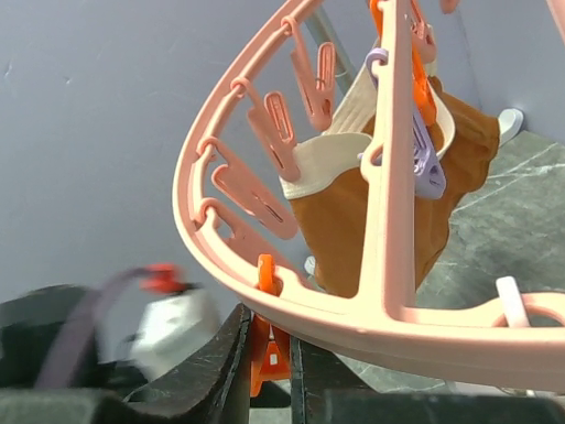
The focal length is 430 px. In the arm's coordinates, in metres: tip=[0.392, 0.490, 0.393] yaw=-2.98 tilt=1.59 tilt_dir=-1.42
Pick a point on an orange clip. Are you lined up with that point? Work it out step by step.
Orange clip: at (271, 357)
Where the gripper would land if lowered vertically: (272, 315)
Error right in the picture ≈ -0.001 m
Error up in the picture ≈ -0.015 m
Picture right, in the arm's axes = (cos(yaw), sin(yaw)) = (cos(-2.98), sin(-2.98)) = (-0.987, -0.161)
Picture up, in the arm's axes = (-sin(yaw), cos(yaw)) = (0.161, -0.987)
Move = error right · picture right + error up · picture up = -0.001 · (-0.987, -0.161) + (-0.015) · (0.161, -0.987) = (-0.001, 0.015) m
New position = tip + move = (0.392, 0.490) + (-0.001, 0.015) = (0.391, 0.505) m
Distance to move = √((-0.001)² + 0.015²) = 0.015 m
Lined up (within 0.02 m)? 0.015 < 0.02, so yes
